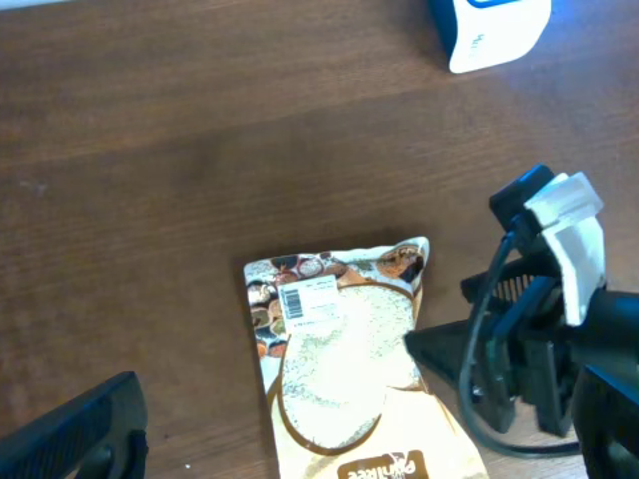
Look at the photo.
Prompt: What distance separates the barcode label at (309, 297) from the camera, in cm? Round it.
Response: 36 cm

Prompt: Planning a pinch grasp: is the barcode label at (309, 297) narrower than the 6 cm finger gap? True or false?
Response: true

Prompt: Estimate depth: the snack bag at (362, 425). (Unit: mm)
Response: 341 mm

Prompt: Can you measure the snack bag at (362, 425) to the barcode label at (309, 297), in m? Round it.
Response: 0.11 m

